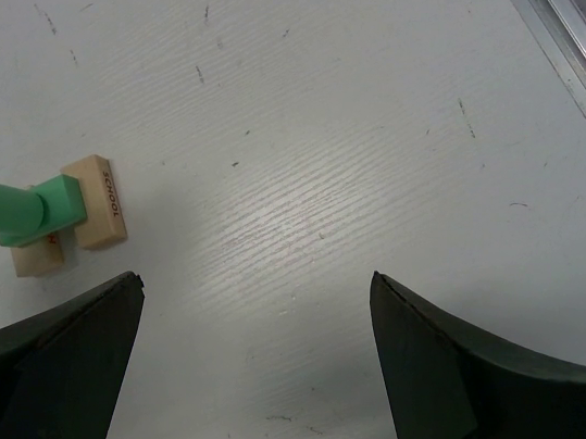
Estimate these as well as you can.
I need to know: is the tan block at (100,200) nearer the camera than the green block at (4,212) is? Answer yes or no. No.
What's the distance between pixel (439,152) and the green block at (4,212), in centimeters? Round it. Roughly 26 cm.
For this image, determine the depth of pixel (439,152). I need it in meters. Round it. Roughly 0.26 m.
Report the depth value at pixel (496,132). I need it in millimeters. Roughly 251 mm.
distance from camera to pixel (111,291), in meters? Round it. Roughly 0.12 m.
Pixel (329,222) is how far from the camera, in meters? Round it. Roughly 0.26 m.
